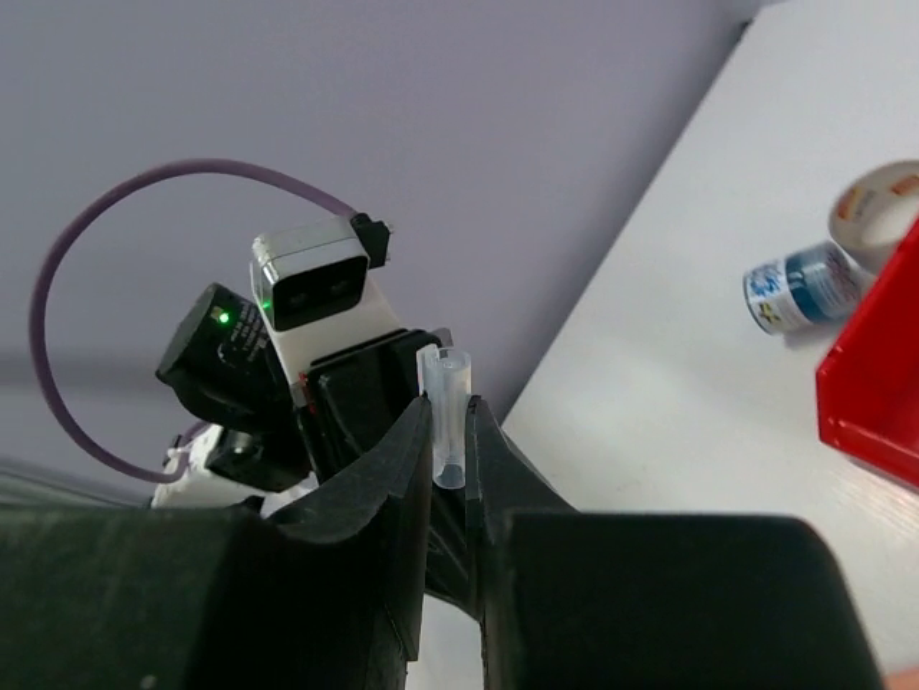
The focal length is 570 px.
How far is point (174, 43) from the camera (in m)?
0.615
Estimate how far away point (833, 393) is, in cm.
40.3
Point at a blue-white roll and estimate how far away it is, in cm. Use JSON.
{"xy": [803, 282], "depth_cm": 46.7}
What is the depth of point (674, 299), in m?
0.667
